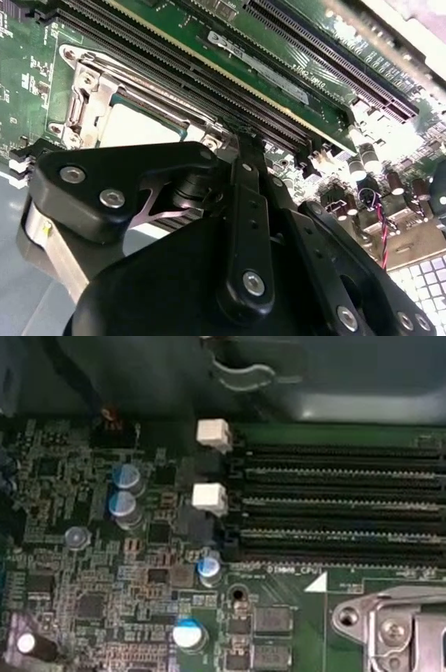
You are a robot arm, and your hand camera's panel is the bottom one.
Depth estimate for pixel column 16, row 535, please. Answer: It's roughly 19.2 centimetres from the lens.
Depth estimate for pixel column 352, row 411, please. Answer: It's roughly 19.7 centimetres from the lens.
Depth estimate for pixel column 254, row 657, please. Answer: It's roughly 16.5 centimetres from the lens.
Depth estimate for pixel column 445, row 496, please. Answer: It's roughly 18.0 centimetres from the lens.
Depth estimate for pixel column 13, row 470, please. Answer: It's roughly 20.3 centimetres from the lens.
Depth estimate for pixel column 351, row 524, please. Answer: It's roughly 18.1 centimetres from the lens.
